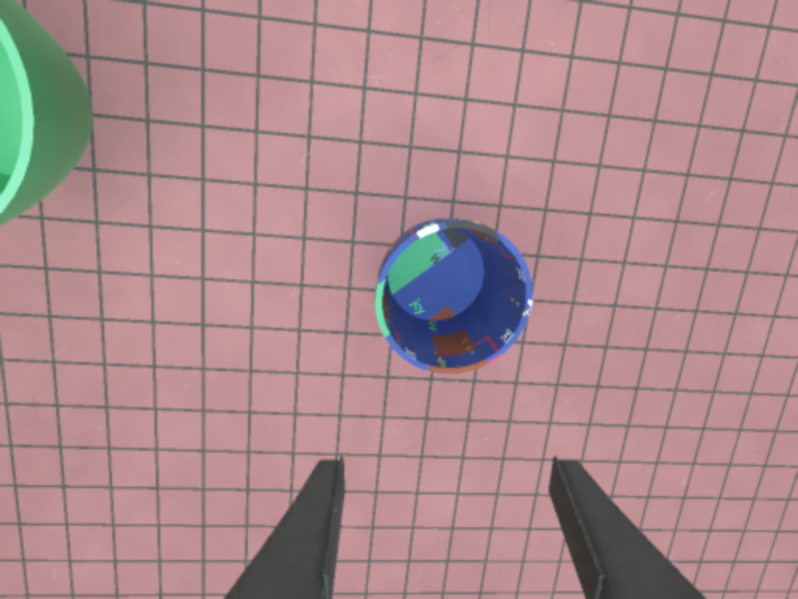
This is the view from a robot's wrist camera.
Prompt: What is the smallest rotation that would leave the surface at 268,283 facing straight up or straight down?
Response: 0°.

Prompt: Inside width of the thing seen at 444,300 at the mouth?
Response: 0.048 m.

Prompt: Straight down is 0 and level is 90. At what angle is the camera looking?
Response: 18°.

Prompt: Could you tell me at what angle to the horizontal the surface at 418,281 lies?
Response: 0°.

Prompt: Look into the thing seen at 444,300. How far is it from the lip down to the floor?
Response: 0.035 m.

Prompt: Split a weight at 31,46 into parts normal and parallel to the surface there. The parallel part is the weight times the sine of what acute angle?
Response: 86°.

